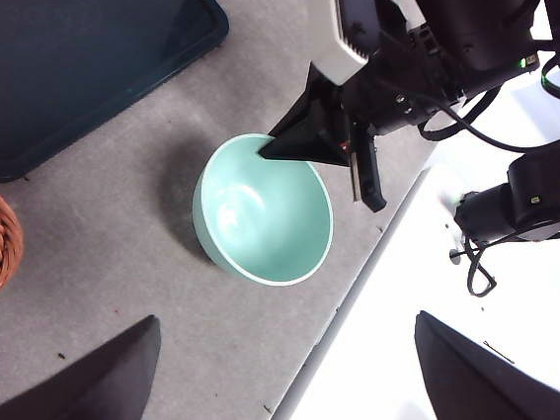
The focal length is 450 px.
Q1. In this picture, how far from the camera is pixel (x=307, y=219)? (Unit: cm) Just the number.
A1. 38.5

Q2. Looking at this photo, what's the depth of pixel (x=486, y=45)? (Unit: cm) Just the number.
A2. 23.6

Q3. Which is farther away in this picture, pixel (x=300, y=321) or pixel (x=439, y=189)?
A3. pixel (x=439, y=189)

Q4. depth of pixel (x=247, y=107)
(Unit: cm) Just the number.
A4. 43.3

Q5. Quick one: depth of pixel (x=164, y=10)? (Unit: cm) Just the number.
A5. 40.9

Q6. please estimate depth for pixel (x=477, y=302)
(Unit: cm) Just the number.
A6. 51.6

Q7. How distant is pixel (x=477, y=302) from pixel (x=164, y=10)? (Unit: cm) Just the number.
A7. 45.2

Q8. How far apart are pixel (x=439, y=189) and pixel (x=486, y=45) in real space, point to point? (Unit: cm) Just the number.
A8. 32.7

